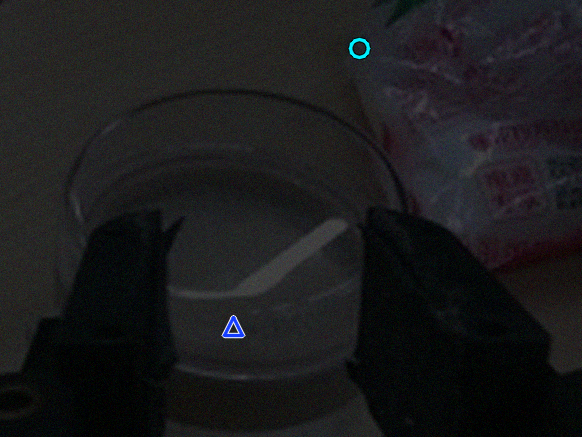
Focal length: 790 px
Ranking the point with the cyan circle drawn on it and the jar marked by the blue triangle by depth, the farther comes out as the point with the cyan circle drawn on it.
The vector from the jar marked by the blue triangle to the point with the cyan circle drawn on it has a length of 273 millimeters.
